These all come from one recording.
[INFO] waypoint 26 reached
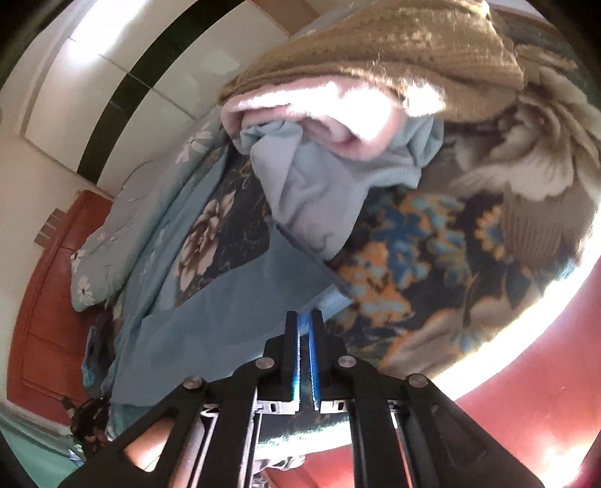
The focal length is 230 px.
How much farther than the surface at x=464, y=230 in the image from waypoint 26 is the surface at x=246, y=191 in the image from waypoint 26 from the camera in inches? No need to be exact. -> 7 inches
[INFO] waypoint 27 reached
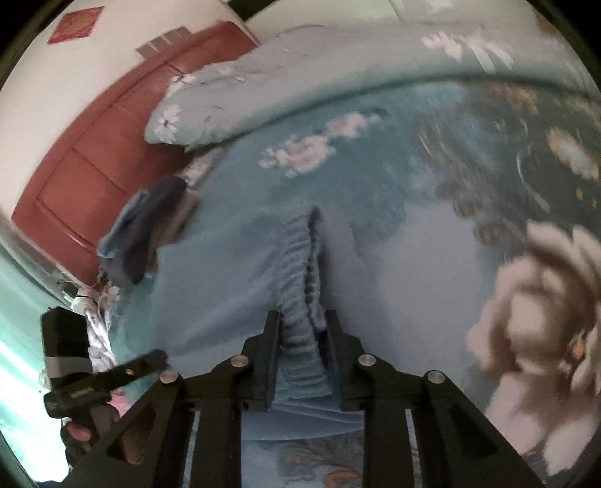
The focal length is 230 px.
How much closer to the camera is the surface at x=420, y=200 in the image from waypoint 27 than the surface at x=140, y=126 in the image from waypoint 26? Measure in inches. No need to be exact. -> 46 inches
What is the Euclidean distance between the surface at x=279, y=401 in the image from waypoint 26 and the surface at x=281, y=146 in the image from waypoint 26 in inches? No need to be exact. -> 6 inches
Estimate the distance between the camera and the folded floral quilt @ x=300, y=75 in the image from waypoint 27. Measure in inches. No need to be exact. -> 18 inches
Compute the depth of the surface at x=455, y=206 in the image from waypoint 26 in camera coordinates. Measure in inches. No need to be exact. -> 5 inches
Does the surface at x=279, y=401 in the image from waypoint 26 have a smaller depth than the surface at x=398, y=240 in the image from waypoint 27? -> yep
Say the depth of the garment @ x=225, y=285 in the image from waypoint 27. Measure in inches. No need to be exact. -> 6 inches
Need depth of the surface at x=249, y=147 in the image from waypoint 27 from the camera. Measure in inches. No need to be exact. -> 19 inches
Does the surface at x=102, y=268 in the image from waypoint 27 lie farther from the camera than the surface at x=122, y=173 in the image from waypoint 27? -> nope
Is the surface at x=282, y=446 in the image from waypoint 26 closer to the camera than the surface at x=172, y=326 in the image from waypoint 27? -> yep
